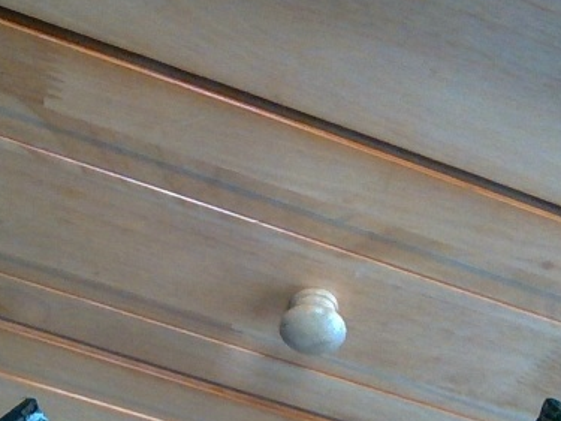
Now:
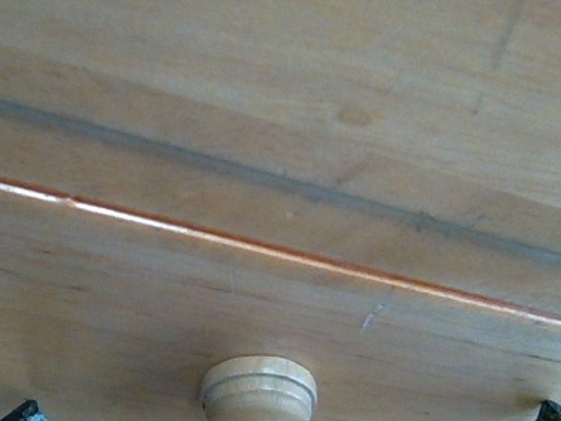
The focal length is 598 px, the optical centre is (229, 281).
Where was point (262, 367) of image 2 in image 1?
[316, 291]
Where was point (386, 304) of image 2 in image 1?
[364, 267]
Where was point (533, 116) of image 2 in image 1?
[402, 203]
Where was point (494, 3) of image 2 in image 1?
[384, 174]
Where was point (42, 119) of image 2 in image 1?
[255, 195]
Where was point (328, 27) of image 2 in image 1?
[340, 177]
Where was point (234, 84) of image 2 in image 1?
[313, 189]
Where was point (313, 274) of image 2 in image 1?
[336, 253]
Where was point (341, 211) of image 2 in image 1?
[345, 230]
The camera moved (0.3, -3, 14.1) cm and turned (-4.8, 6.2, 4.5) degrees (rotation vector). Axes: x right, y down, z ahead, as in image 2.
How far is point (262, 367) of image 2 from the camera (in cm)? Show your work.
Match in image 1: (316, 291)
Lens distortion: small
Corrected for the turn = (316, 291) rotated by (4.8, -6.2, -4.5) degrees = (249, 237)
Shift in y = 237 − 367 = -130 px
Pixels from centre = 237 − 281 = -44 px
Depth = (focal length × move down − pixels from centre × move ahead) / shift = (598 × (-3) − (-44) × 14.1) / (-130) = (-1794 − (-620.4)) / (-130) = -1173.6 / (-130) = 9.0 cm
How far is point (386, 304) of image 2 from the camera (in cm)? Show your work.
Match in image 1: (364, 267)
Lens distortion: small
Corrected for the turn = (364, 267) rotated by (4.8, -6.2, -4.5) degrees = (295, 209)
Shift in y = 209 − 304 = -95 px
Pixels from centre = 209 − 281 = -72 px
Depth = (focal length × move down − pixels from centre × move ahead) / shift = (598 × (-3) − (-72) × 14.1) / (-95) = (-1794 − (-1015.2)) / (-95) = -778.8 / (-95) = 8.2 cm
